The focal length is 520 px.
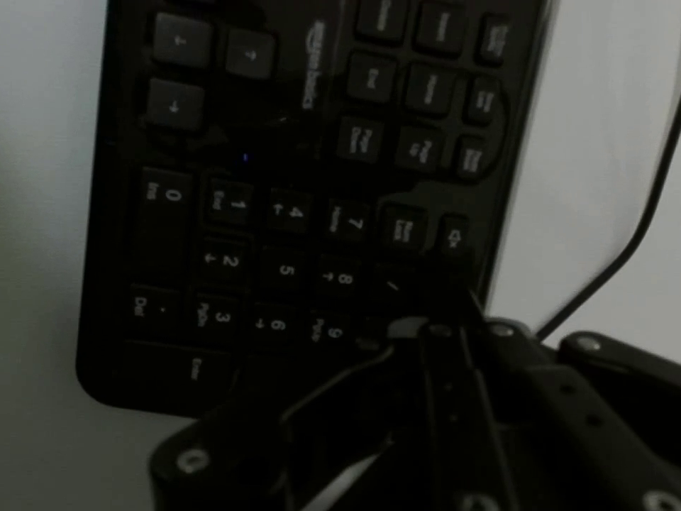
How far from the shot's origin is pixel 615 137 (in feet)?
0.67

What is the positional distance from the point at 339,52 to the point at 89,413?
155 millimetres

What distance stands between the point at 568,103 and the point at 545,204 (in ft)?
0.13

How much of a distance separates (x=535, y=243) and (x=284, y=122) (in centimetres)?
11.2

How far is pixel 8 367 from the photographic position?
0.18 meters

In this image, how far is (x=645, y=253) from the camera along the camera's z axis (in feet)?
0.72

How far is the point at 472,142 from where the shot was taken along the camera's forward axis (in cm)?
17.1

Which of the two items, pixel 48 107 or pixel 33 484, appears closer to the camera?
pixel 48 107

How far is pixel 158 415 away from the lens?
0.20 meters

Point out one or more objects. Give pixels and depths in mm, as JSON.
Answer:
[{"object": "keyboard", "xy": [282, 138], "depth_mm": 166}, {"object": "mute key", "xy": [454, 236], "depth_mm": 177}]

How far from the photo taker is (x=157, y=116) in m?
0.16

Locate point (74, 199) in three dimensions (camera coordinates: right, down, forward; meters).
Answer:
(-0.089, -0.019, 0.176)

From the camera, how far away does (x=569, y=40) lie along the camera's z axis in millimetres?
194

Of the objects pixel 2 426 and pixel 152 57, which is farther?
pixel 2 426

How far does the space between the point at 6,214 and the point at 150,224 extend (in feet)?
0.17

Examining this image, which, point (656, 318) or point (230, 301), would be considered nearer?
point (230, 301)

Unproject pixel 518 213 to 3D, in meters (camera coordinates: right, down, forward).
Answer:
(0.070, -0.017, 0.205)

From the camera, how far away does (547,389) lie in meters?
0.10
